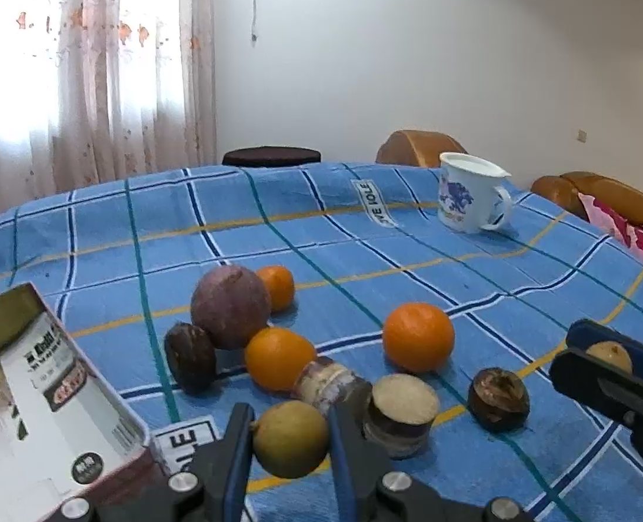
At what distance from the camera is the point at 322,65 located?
7.509ft

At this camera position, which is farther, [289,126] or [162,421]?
[289,126]

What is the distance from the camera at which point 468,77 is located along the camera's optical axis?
2212 millimetres

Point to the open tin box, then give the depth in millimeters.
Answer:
(7, 439), 125 millimeters

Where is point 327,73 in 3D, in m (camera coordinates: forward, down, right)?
(2.310, -1.339, 0.070)

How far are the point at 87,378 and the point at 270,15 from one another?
8.904ft

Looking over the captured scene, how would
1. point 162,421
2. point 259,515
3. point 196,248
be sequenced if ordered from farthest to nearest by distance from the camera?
point 196,248 → point 162,421 → point 259,515

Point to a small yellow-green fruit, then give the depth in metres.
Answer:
[290,440], 0.094 metres

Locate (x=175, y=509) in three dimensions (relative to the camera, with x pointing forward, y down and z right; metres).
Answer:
(0.059, 0.053, -0.031)

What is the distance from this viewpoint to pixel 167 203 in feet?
1.32

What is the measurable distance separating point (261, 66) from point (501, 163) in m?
1.87

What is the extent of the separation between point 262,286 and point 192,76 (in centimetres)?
229.7

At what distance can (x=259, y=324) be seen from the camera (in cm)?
20.3

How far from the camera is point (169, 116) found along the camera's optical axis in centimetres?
187.1

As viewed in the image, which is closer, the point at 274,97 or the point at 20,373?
the point at 20,373

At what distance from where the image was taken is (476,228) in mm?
482

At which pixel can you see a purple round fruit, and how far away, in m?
[232, 307], 0.192 m

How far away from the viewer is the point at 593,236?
401mm

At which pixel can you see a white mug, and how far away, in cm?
(472, 201), 46.0 cm

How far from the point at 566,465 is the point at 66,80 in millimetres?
1600

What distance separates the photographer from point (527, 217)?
1.581ft
